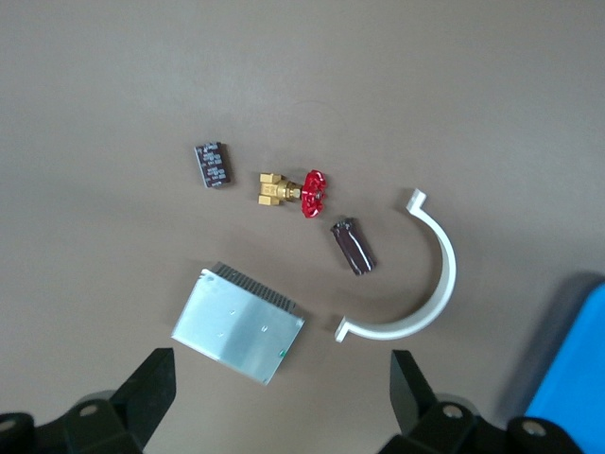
[request] I need to center on the electrolytic capacitor. Shift left or right?
[reply] Compared with the jaws, the electrolytic capacitor is off to the right.
[request] Please tell me how far I should go up or down in the gripper's frame to center on the electrolytic capacitor. Report lengths in centimeters.
[reply] The gripper's vertical error to the electrolytic capacitor, expressed in its own frame, is 2.3 centimetres up.
[request] Approach-axis distance from fingertips to the electrolytic capacitor, please. Report lengths in centimeters.
[reply] The axial distance from the jaws to the electrolytic capacitor is 25.1 centimetres.
